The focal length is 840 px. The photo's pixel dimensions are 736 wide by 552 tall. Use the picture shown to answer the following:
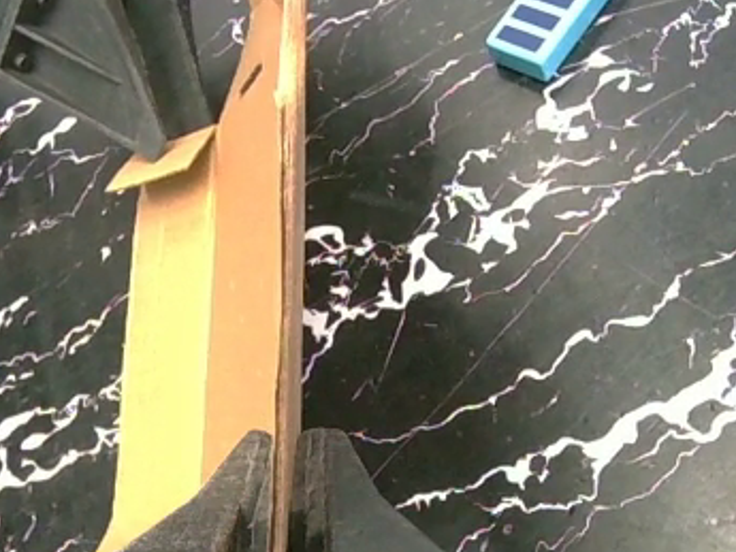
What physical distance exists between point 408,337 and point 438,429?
4.0 centimetres

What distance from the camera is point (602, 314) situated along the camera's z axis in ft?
1.013

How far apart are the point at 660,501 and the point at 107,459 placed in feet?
0.774

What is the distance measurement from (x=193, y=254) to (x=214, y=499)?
0.260m

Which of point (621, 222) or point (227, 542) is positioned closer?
point (227, 542)

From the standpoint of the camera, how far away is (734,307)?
0.956 ft

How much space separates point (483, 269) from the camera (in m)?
0.335

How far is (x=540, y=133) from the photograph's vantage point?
350 mm

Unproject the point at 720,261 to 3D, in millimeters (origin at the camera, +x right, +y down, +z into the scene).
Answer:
(123, -5, 300)

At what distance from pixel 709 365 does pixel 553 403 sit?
5.4 centimetres

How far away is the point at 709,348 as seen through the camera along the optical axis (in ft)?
0.949

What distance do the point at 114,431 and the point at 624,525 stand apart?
226 millimetres

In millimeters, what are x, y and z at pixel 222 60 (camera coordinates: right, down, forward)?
(-75, -110, 442)

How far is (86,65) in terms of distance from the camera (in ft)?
1.209

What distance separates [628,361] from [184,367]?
17.2 centimetres

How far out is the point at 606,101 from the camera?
34.4 cm

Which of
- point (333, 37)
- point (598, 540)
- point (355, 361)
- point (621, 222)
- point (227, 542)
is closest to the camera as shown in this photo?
point (227, 542)

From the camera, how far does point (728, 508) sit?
26.6 cm

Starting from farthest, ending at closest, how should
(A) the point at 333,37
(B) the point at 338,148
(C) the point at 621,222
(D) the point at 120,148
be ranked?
1. (D) the point at 120,148
2. (A) the point at 333,37
3. (B) the point at 338,148
4. (C) the point at 621,222

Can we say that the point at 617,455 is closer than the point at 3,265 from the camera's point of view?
Yes

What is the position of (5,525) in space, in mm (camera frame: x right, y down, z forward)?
(-171, 118, 380)

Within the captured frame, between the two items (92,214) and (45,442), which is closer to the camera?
(45,442)

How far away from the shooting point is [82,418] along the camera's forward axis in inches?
15.25
